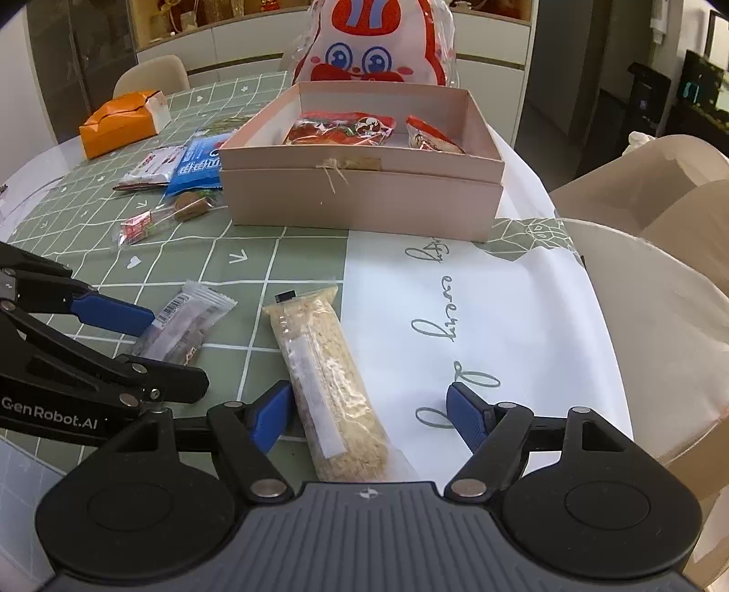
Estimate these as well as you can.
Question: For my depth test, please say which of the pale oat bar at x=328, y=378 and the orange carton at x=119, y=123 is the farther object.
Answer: the orange carton

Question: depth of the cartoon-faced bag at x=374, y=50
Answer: 31.0 cm

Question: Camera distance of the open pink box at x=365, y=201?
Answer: 22.3 cm

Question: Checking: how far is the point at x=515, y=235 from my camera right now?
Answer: 23.4 cm

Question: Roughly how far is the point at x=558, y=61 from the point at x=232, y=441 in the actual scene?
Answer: 342.9 cm

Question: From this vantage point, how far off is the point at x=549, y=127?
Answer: 254.9 cm

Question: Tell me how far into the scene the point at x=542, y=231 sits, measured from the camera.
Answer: 23.1 cm

